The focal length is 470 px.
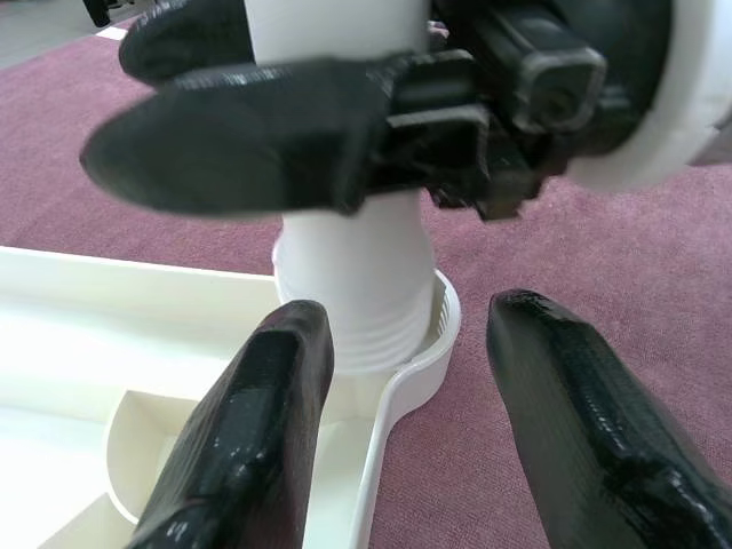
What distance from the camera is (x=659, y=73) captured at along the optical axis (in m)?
0.08

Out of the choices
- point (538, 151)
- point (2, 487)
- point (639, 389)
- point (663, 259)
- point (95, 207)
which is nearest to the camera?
point (639, 389)

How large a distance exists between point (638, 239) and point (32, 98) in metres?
0.48

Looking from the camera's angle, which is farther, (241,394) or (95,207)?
(95,207)

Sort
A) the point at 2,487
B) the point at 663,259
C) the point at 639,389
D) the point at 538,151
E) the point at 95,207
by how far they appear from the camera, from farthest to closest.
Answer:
the point at 95,207, the point at 663,259, the point at 2,487, the point at 538,151, the point at 639,389

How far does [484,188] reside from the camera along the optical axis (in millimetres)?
86

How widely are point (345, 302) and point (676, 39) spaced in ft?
0.30

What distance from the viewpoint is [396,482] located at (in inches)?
6.33

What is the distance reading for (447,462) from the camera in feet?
0.54

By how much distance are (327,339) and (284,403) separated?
43mm

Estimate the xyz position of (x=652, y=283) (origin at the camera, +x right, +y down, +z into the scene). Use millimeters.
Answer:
(128, 5, 213)

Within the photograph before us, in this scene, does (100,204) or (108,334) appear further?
(100,204)

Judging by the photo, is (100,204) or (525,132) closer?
(525,132)

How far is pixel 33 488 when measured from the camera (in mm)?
165

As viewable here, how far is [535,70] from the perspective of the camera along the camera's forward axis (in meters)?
0.07

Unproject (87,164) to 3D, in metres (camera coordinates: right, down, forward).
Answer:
(-0.055, -0.021, 0.090)

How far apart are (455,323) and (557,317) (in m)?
0.08

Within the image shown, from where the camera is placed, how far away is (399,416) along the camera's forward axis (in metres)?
0.17

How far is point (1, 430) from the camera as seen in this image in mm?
186

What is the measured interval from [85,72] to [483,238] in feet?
1.36

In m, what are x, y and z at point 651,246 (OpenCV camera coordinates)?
(0.137, -0.012, 0.228)

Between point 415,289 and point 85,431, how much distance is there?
145 millimetres

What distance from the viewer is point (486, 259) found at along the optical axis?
0.23 m
